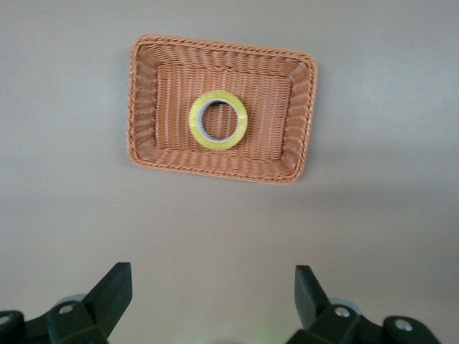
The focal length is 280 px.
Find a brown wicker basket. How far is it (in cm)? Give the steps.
Pixel: (174, 69)
Opposite edges: (128, 97), (311, 120)
Apparent size = √((311 - 128)² + (120 - 97)²) = 184 px
Real size ≈ 34.5 cm
Depth = focal length × real size / apparent size = 280 × 34.5 / 184 = 52.5 cm
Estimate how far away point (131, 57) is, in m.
0.51
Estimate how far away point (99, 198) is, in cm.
62.2
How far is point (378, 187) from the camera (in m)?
0.60
